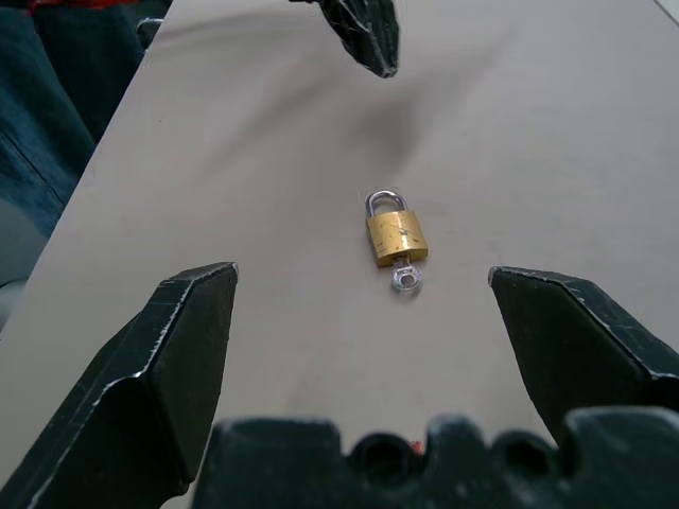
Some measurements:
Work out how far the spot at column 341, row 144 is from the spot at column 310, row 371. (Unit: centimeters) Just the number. 12.9
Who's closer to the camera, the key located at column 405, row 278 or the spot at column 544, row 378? spot at column 544, row 378
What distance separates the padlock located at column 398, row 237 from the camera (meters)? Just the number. 0.181
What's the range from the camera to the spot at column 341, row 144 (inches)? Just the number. 9.1
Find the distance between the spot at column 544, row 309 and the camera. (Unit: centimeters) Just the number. 7.9
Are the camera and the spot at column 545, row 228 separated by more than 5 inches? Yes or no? Yes
